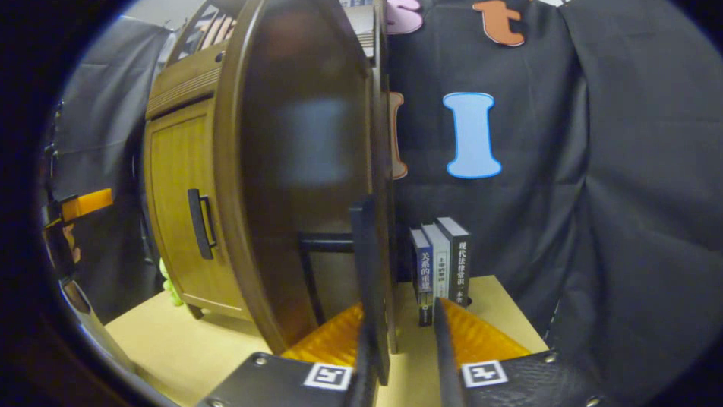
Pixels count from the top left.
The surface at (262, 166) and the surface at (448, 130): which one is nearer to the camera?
the surface at (262, 166)
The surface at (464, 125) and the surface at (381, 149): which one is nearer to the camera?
the surface at (381, 149)
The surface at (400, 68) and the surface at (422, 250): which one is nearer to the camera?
the surface at (422, 250)
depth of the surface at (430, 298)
20 inches
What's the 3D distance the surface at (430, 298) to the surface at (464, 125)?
22 inches
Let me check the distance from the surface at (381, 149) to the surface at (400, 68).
21 inches
